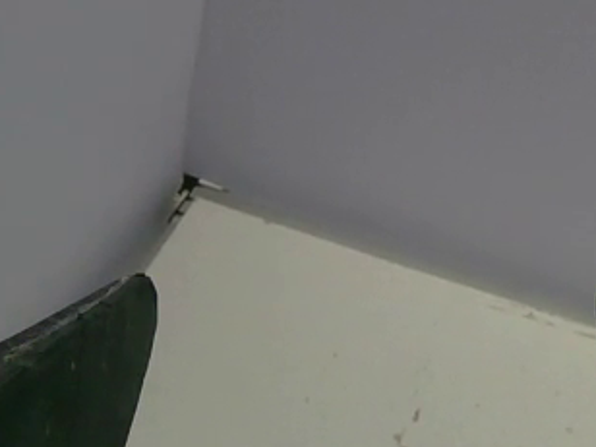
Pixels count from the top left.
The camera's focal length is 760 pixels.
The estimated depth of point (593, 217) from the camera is 83cm.
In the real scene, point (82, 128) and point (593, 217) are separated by 55cm, point to point.
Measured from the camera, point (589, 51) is 72cm away.
